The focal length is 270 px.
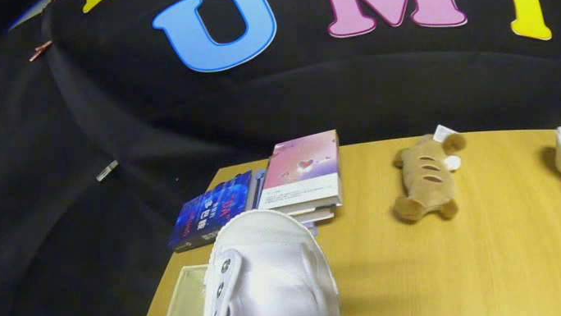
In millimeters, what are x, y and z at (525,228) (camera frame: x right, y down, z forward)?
(414, 112, 303)

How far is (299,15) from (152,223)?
96.5 cm

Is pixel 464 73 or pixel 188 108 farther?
pixel 188 108

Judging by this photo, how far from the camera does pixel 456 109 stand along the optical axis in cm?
63.1

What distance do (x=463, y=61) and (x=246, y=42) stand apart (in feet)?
1.82

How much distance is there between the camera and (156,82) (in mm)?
778

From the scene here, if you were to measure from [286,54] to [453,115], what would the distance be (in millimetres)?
488

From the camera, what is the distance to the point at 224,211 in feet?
1.87

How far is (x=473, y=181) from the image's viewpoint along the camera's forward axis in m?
0.44

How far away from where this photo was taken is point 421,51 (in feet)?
1.85

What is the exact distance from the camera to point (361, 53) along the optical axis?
614mm

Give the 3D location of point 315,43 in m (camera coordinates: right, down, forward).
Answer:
(0.070, -0.336, 0.625)

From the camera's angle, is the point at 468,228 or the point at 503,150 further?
the point at 503,150

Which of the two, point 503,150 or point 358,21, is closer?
point 503,150

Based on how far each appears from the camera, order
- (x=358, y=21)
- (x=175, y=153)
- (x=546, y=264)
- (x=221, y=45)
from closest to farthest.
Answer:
1. (x=546, y=264)
2. (x=358, y=21)
3. (x=221, y=45)
4. (x=175, y=153)

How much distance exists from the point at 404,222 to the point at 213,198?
1.464 ft

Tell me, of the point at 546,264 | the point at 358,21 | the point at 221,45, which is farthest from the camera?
the point at 221,45

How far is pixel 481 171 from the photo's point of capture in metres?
0.45

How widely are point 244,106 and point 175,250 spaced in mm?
492

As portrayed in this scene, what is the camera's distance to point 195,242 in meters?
0.58

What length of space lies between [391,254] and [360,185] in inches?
8.14

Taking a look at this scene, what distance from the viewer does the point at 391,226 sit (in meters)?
0.44

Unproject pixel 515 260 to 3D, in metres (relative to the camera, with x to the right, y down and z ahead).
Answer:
(0.362, 0.162, 0.269)
